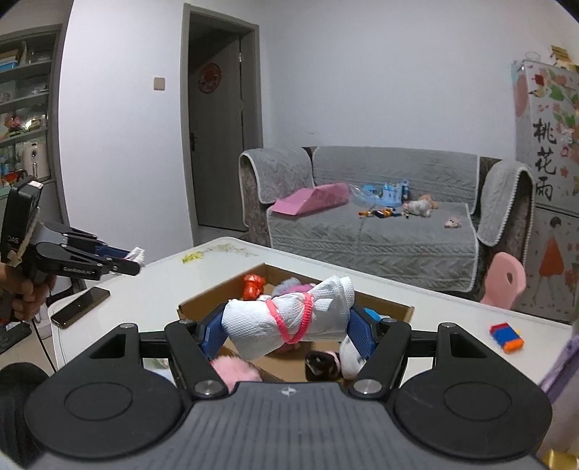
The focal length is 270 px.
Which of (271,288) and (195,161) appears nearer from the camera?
(271,288)

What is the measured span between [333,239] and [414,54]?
4.517ft

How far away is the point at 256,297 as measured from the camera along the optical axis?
1.596ft

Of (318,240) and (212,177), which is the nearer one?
(318,240)

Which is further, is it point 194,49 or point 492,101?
point 194,49

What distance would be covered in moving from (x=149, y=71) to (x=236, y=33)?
1088 millimetres

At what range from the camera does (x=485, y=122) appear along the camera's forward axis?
119.2cm

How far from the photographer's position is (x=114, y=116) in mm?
1185

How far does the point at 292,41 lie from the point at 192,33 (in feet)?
3.130

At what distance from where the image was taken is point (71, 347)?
354mm

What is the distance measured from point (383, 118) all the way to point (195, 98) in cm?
185.4

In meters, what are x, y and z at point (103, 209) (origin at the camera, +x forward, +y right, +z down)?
(1.286, -1.074, -0.216)

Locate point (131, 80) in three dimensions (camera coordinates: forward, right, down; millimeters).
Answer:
(1181, -945, -1002)

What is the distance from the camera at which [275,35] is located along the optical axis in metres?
1.800

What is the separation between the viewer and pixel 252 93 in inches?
80.46

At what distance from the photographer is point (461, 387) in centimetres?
4.8

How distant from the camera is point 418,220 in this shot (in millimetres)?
1201

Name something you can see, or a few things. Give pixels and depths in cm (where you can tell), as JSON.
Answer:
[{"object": "phone", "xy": [79, 307], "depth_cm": 45.8}, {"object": "pink band", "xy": [307, 312]}]
